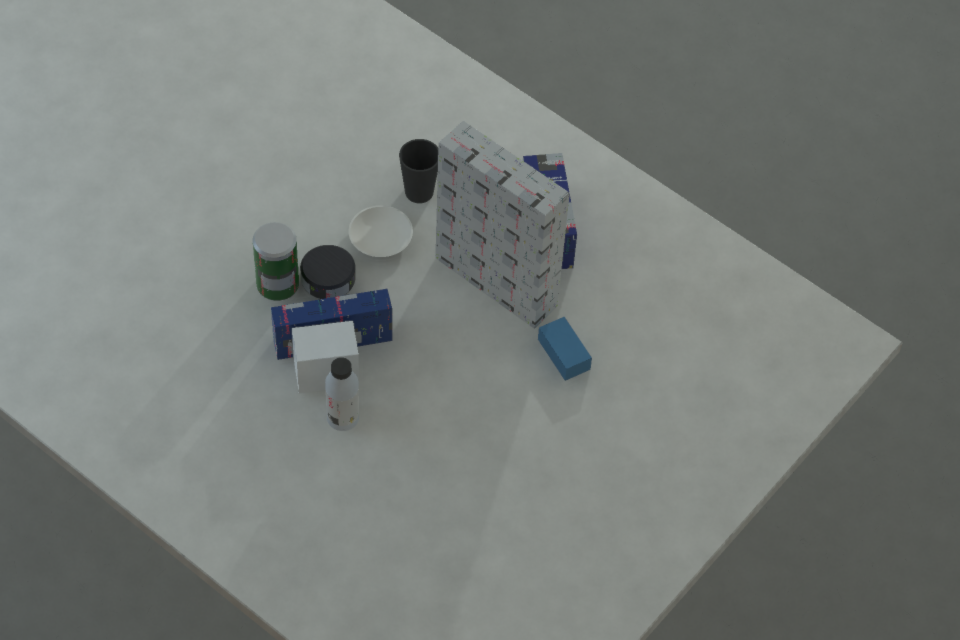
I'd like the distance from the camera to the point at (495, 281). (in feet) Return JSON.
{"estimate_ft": 11.1}

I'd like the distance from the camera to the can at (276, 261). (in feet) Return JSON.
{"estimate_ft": 10.9}

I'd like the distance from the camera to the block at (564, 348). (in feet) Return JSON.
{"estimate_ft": 10.9}

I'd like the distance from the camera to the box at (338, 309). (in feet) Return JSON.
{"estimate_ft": 10.8}

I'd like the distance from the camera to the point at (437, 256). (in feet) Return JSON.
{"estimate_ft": 11.3}

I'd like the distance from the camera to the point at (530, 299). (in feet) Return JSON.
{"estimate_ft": 10.9}

